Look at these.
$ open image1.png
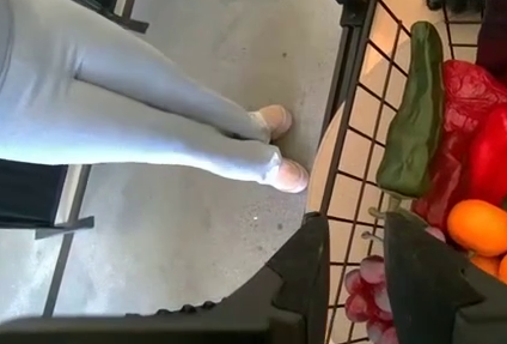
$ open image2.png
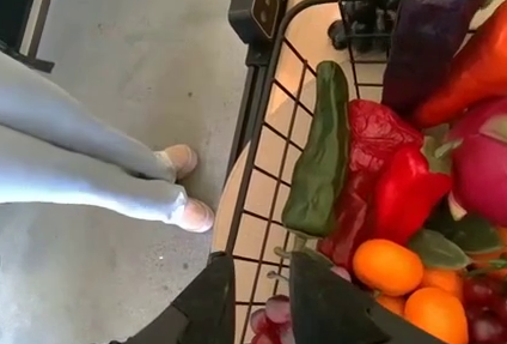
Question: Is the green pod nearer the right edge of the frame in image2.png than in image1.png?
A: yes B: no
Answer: B

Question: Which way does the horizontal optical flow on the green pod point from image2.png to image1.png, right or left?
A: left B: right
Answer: B

